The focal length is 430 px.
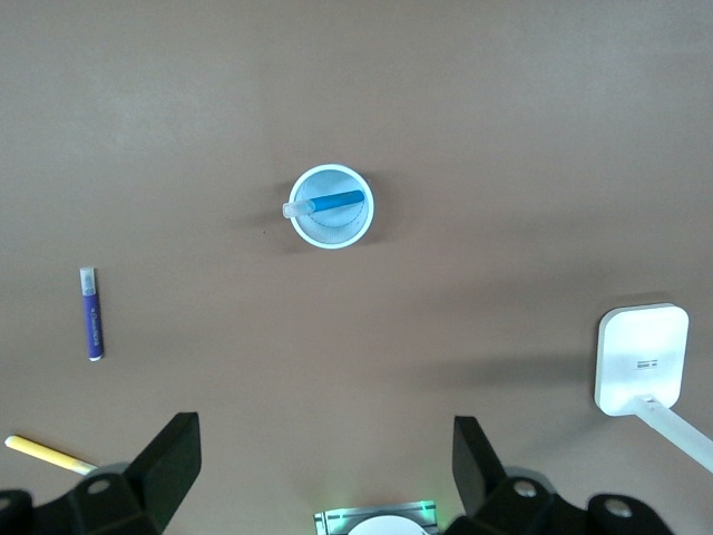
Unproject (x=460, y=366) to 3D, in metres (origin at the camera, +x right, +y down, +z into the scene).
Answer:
(0.146, 0.139, 0.619)

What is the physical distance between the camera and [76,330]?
0.591 metres

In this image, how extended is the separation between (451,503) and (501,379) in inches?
9.07

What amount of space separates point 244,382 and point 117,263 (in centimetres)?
23.6

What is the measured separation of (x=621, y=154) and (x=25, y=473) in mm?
962

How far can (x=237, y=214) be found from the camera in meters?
0.553

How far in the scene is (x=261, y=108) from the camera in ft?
1.703

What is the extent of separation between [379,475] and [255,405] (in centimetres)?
22.3

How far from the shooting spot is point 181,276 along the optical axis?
22.57 inches

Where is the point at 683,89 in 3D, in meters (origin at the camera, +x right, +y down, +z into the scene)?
(0.398, -0.221, 0.525)

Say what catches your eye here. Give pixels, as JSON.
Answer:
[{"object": "blue cup", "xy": [332, 213]}]

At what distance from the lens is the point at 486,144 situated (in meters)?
0.537

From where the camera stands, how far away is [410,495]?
0.680 meters

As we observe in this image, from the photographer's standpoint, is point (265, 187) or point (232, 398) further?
point (232, 398)

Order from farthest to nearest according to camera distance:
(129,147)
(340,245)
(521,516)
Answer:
(129,147) → (340,245) → (521,516)

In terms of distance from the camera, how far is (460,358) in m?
0.616

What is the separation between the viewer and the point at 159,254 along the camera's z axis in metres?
0.565

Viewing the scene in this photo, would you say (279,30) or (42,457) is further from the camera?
(42,457)
